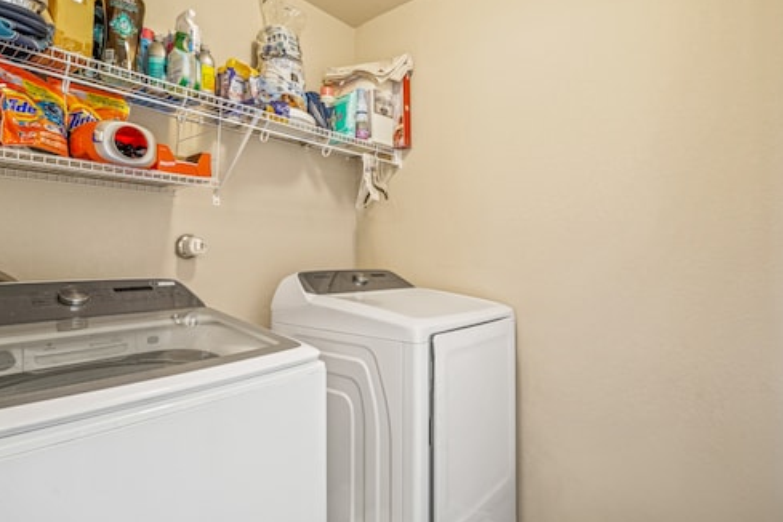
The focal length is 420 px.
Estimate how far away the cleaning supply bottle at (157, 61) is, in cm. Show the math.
Opposite edges: (158, 37), (155, 78)
Actual size: about 14.2 cm
Size in the image = sqrt((158 - 155)^2 + (78 - 37)^2) = 41 px
Depth = focal length * actual size / size in the image = 420 * 14.2 / 41 = 145.5 cm
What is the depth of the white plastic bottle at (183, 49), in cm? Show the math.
Opposite edges: (187, 9), (183, 87)
Actual size: about 27.4 cm
Size in the image = sqrt((187 - 183)^2 + (87 - 9)^2) = 78 px
Depth = focal length * actual size / size in the image = 420 * 27.4 / 78 = 147.5 cm
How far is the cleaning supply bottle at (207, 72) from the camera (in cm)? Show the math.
Opposite edges: (207, 46), (208, 92)
Actual size: about 17.5 cm
Size in the image = sqrt((208 - 207)^2 + (92 - 46)^2) = 46 px
Depth = focal length * actual size / size in the image = 420 * 17.5 / 46 = 159.8 cm
